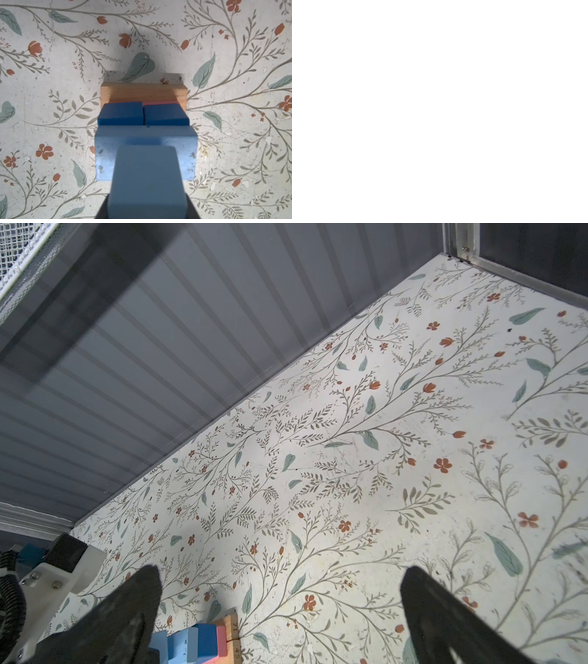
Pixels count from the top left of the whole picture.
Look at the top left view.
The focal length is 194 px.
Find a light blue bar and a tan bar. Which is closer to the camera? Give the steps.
Light blue bar: pixel (188, 154), depth ≈ 11.6 cm
Tan bar: pixel (142, 91), depth ≈ 16.6 cm
Compare the depths: 11.6 < 16.6
Closer: light blue bar
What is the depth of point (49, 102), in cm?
18.0
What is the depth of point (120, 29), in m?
0.166
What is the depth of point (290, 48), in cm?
17.7
